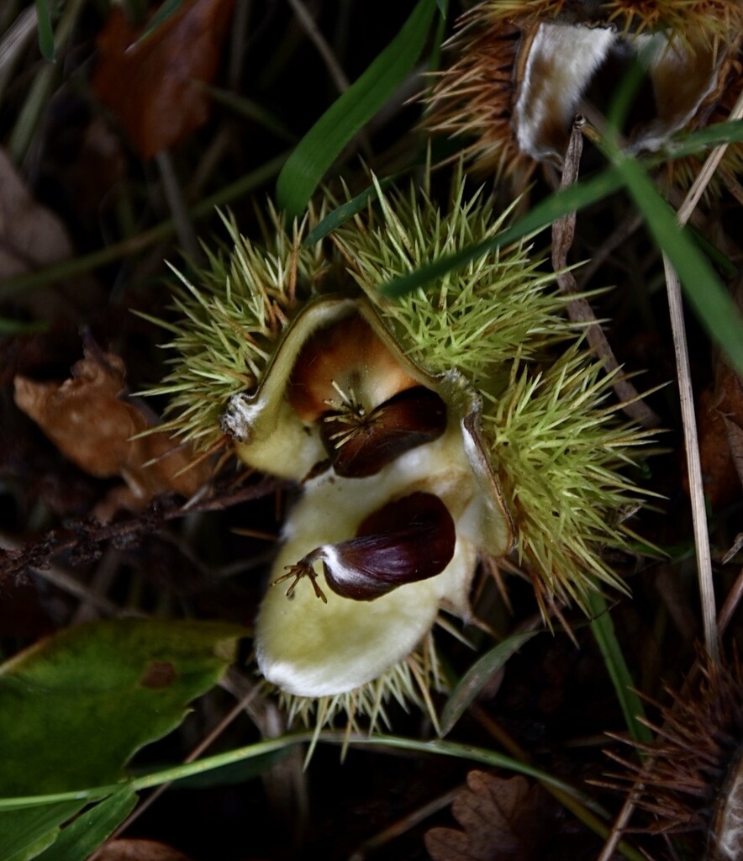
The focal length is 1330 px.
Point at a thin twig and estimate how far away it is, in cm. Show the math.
Location: (580, 303)
Opposite edges: (575, 123), (640, 423)
Size in pixels = √((640 - 575)² + (423 - 123)²) = 307 px
Real size ≈ 6.0 cm
Distance from the camera = focal length · real size / size in pixels = 1330 · 6.0 / 307 = 26.0 cm
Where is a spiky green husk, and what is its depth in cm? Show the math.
Location: (437, 335)
Opposite edges: (213, 256), (634, 491)
Size in pixels = √((634 - 213)² + (491 - 256)²) = 482 px
Real size ≈ 8.8 cm
Distance from the camera = focal length · real size / size in pixels = 1330 · 8.8 / 482 = 24.3 cm
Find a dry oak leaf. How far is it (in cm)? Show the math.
Location: (109, 430)
Opposite edges: (18, 375), (193, 493)
Size in pixels = √((193 - 18)² + (493 - 375)²) = 211 px
Real size ≈ 4.5 cm
Distance from the camera = focal length · real size / size in pixels = 1330 · 4.5 / 211 = 28.4 cm
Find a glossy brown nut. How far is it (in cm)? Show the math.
Location: (344, 371)
Opposite edges: (288, 385), (393, 357)
Size in pixels = √((393 - 288)² + (385 - 357)²) = 109 px
Real size ≈ 2.1 cm
Distance from the camera = focal length · real size / size in pixels = 1330 · 2.1 / 109 = 25.6 cm
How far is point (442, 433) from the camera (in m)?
0.260
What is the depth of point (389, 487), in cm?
26.9
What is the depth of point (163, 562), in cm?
28.9
